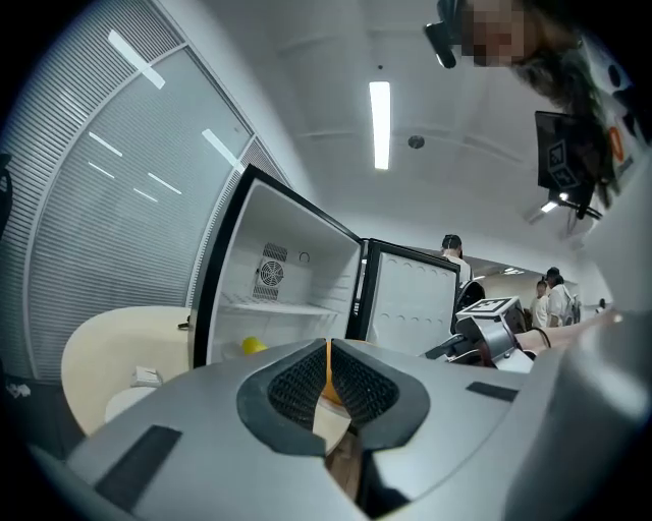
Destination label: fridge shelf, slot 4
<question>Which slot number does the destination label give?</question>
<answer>The label gives slot 4.</answer>
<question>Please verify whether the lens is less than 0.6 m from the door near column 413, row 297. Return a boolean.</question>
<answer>True</answer>
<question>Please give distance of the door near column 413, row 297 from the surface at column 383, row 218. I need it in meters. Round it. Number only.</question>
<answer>2.7</answer>
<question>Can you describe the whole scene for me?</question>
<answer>A gripper with dark, textured fingers fills the bottom of the view, and a small fridge stands open behind it with a yellow object near its base. A curved, ribbed wall with glassy panels rises on the left, while people stand on the right, one of them close by with a blurred face. Bright strip lights hang from the white ceiling.</answer>
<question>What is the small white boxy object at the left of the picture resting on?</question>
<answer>It is resting on a pale, rounded tabletop.</answer>
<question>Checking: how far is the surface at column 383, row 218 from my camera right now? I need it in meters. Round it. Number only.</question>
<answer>2.9</answer>
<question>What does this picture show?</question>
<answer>It is a wide-angle view over a grey gripper with black textured fingers, facing an open small fridge in a bright room with people around.</answer>
